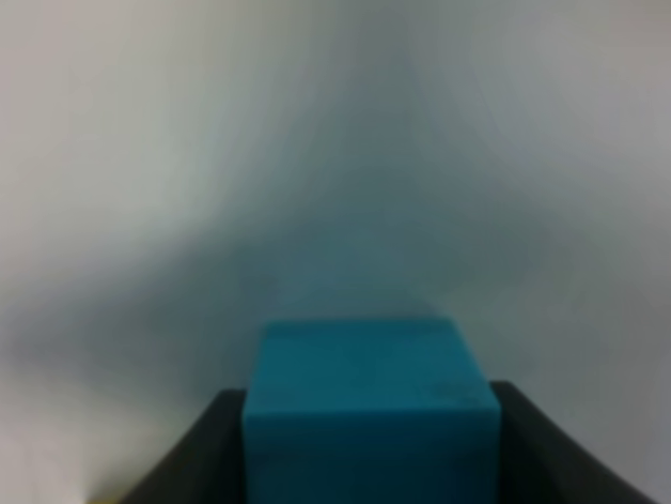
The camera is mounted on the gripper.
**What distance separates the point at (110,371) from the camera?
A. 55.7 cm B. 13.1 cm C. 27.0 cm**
B.

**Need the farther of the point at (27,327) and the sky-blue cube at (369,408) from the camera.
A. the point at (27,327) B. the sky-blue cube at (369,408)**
A.

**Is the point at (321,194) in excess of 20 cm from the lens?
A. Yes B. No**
B.

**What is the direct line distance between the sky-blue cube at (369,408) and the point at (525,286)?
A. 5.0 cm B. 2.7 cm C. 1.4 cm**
A.

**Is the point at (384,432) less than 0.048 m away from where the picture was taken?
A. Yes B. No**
B.

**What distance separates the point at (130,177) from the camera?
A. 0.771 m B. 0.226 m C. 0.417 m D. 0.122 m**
D.

